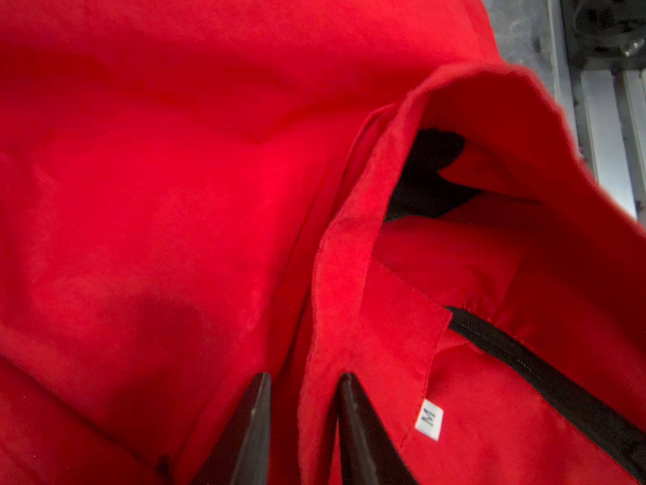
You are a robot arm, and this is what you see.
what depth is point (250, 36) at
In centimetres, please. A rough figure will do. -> 9 centimetres
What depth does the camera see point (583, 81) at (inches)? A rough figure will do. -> 9 inches
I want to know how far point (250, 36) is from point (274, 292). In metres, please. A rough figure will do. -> 0.09 metres
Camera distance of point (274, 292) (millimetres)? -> 114 millimetres
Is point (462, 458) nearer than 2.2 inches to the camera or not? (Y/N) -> N
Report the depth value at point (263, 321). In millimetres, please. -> 110 millimetres
